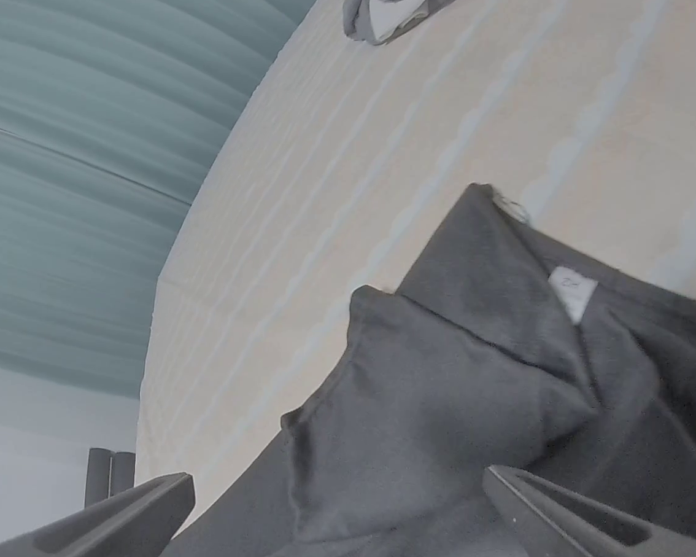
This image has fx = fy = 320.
Work out how far the surface at [121, 420] is from the camera's viewpoint. Measure in m. Tell me briefly. 1.86 meters from the camera.
How far back from the lens is the surface at [153, 301] in m? Tell me briefly. Roughly 1.71 meters.
Distance of the surface at [386, 391] from the lens in m? Tell me briefly. It's roughly 0.18 meters from the lens.
